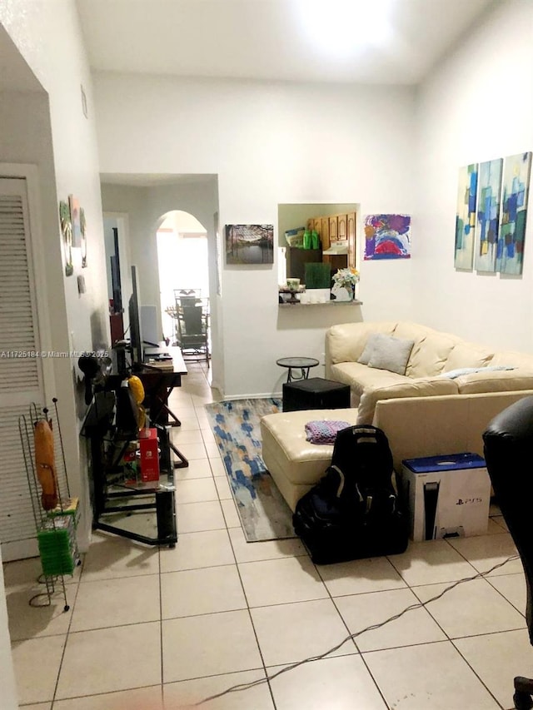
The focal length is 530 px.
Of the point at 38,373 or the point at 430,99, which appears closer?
the point at 38,373

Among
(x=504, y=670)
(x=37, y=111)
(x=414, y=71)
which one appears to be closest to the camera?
(x=504, y=670)

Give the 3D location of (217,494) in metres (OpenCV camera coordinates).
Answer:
(-0.32, 0.91, 3.44)

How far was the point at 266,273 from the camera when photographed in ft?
17.9

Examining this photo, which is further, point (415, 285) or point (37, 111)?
point (415, 285)

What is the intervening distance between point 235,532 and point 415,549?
0.97m

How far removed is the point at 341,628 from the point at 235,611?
0.46 metres

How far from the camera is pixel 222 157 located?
516 centimetres

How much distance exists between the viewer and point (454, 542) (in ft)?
9.16

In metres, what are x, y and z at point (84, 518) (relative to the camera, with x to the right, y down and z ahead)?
(-0.97, 0.88, 2.82)

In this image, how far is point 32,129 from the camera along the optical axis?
93.7 inches

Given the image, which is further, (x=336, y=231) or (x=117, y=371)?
(x=336, y=231)

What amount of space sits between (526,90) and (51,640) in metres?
4.35

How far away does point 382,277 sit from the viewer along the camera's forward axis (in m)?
5.70

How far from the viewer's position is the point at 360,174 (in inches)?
215

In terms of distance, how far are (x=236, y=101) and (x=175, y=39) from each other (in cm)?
88

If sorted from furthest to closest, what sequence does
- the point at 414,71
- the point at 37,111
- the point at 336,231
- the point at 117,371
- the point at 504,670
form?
the point at 336,231, the point at 414,71, the point at 117,371, the point at 37,111, the point at 504,670

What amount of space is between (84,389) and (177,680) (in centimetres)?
161

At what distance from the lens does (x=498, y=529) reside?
9.52 feet

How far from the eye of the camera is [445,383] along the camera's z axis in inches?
116

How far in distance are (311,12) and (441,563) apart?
3.95m

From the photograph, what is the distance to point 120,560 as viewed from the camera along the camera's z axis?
270 cm

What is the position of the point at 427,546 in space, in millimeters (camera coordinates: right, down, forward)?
(842, 1000, 2756)
